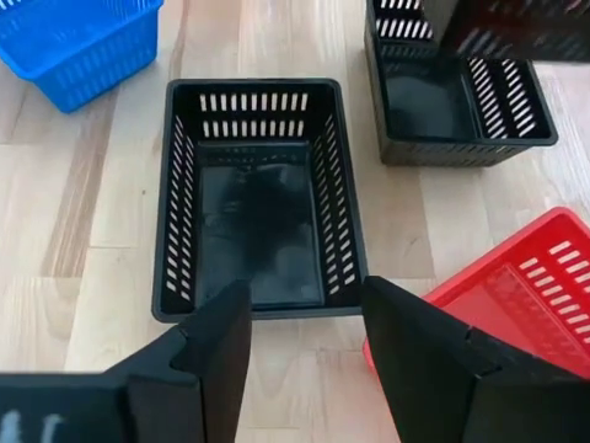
Pixel <396, 228> lies at roughly 0.283 m from the camera.
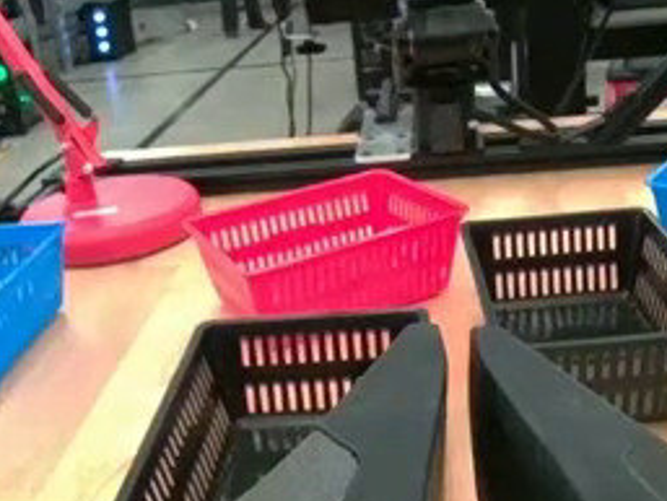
Pixel <538, 478> lies at roughly 0.073 m from the camera.
